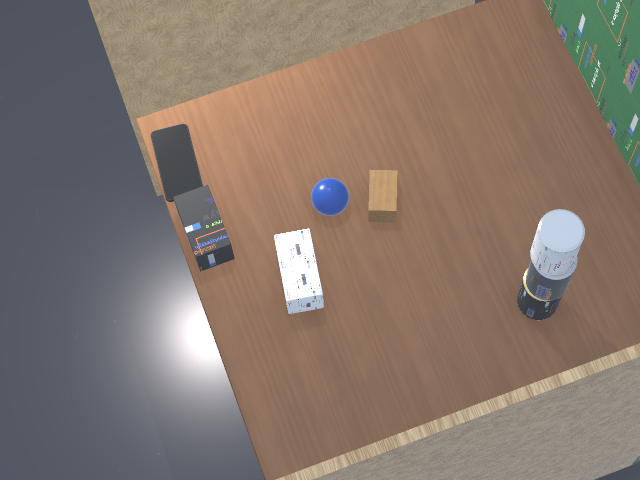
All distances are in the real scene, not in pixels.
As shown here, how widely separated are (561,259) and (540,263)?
5.2cm

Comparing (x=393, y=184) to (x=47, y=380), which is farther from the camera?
(x=47, y=380)

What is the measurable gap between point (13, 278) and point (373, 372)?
4.531ft

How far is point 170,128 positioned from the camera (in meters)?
2.526

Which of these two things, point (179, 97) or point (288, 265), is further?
point (179, 97)

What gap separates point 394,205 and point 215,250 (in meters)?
0.337

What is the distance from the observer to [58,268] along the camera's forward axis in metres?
3.393

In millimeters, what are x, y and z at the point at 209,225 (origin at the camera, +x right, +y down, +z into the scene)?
(-200, -26, 2375)

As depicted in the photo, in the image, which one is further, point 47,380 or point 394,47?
point 47,380

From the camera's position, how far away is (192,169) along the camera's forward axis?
249.1 centimetres

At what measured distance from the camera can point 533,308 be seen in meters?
2.311

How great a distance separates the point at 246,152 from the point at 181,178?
0.134 meters

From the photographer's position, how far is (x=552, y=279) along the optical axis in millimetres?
2163

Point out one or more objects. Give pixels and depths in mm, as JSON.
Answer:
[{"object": "box", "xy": [204, 228], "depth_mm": 2373}]

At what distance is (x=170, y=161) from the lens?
2499mm

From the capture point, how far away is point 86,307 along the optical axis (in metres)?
3.350

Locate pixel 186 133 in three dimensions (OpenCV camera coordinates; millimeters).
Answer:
(-256, -205, 2521)

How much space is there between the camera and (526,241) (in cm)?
242.3
